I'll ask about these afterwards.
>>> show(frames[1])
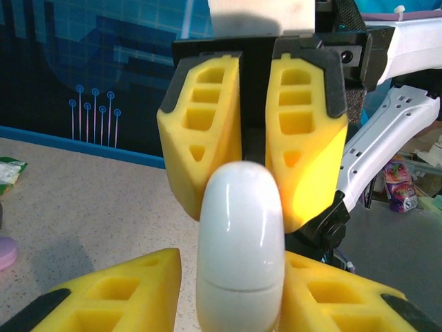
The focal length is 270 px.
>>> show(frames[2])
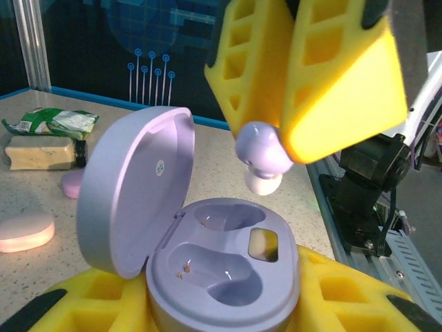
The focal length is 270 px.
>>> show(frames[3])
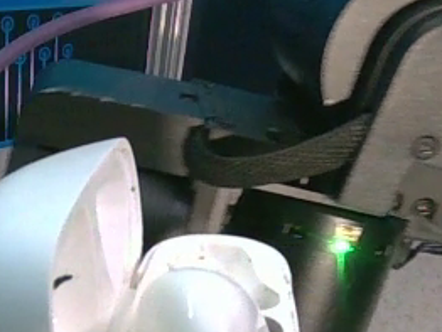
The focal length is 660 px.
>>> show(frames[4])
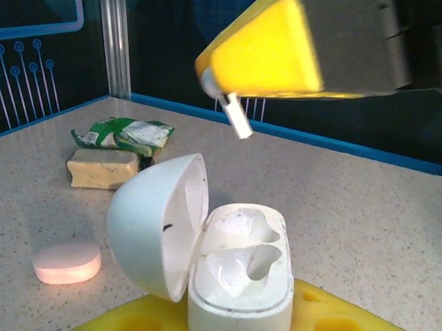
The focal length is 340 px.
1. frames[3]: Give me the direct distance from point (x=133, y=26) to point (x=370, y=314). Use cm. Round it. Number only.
74
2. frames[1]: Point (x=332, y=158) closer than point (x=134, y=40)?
yes
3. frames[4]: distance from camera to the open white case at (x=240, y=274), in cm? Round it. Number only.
6
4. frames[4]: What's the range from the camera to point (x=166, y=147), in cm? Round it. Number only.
59
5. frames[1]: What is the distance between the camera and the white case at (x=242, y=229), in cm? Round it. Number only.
6
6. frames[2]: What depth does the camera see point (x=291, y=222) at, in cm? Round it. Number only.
42
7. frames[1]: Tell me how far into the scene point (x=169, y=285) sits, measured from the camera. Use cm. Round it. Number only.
8
